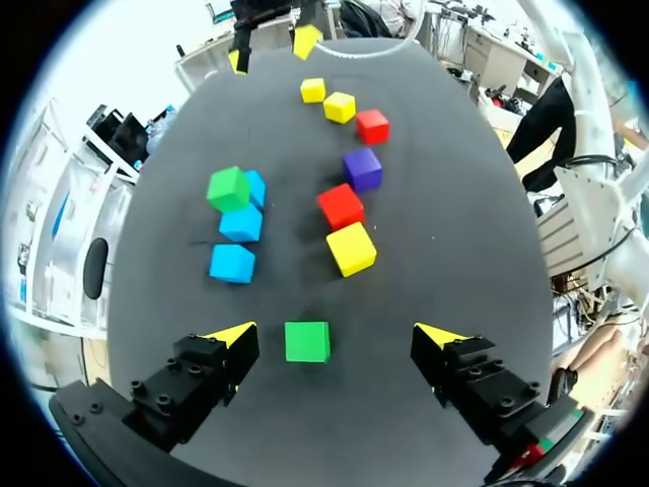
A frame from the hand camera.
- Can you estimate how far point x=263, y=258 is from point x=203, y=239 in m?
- around 0.089 m
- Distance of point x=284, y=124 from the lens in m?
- around 0.269 m
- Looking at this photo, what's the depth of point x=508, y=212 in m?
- around 0.186 m
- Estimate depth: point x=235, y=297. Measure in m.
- around 0.192 m
